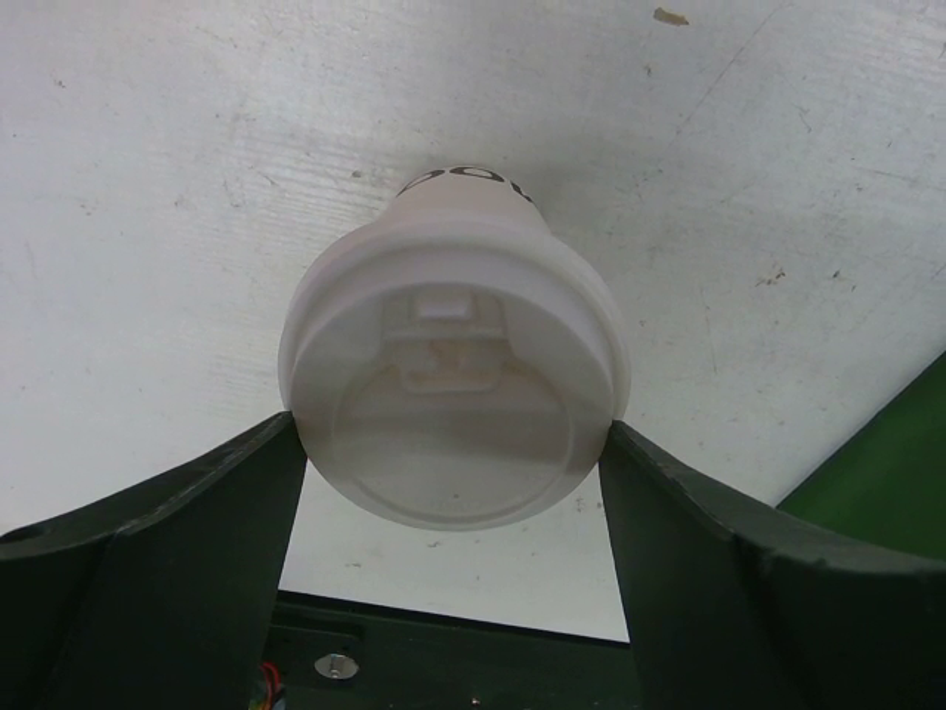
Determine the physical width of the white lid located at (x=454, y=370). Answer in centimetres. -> The white lid located at (x=454, y=370) has a width of 8.1 centimetres.
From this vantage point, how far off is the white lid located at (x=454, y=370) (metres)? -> Along the camera's viewing axis, the white lid located at (x=454, y=370) is 0.131 metres out.
